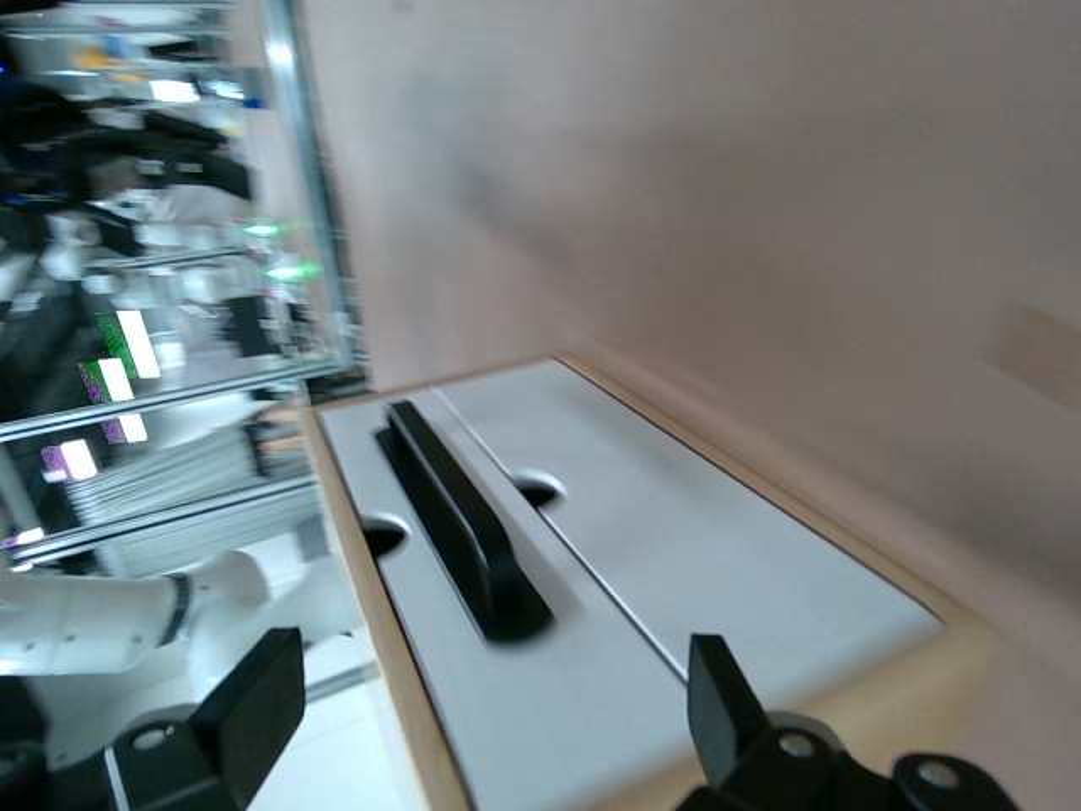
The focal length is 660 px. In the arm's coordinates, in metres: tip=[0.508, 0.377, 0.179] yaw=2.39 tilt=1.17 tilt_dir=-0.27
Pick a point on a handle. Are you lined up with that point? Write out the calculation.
Handle: at (497, 598)
Going straight down, the gripper lands at: (949, 462)
Gap right in the image ≈ -0.058 m
Gap up in the image ≈ -0.051 m
Image right, in the arm's axes = (cos(yaw), sin(yaw)) = (cos(2.39), sin(2.39)) = (-0.731, 0.683)
Image up, in the arm's axes = (-sin(yaw), cos(yaw)) = (-0.683, -0.731)
Move = gap right × image right + gap up × image up = -0.058 × (-0.731, 0.683) + (-0.051) × (-0.683, -0.731) = (0.077, -0.002) m
New position = tip + move = (0.508, 0.377) + (0.077, -0.002) = (0.585, 0.375) m
Distance to move = √(0.077² + (-0.002)²) = 0.077 m
Lined up (within 0.02 m)? 0.077 ≥ 0.02, so no
